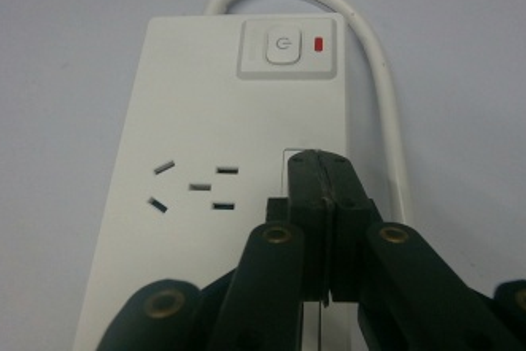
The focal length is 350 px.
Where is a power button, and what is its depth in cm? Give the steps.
Pixel: (285, 40)
Endpoints: (267, 45), (299, 45)
Span in the image = 299 − 267 = 32 px
True span ≈ 1.2 cm
Depth = focal length × true span ÷ span in the image = 350 × 1.2 ÷ 32 = 13.1 cm
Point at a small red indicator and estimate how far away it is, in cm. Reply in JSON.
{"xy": [317, 38], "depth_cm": 13.4}
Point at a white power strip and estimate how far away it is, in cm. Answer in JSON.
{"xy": [237, 102], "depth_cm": 13.1}
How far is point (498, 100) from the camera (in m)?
0.15
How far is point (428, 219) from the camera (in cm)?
13.2
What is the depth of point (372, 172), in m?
0.14
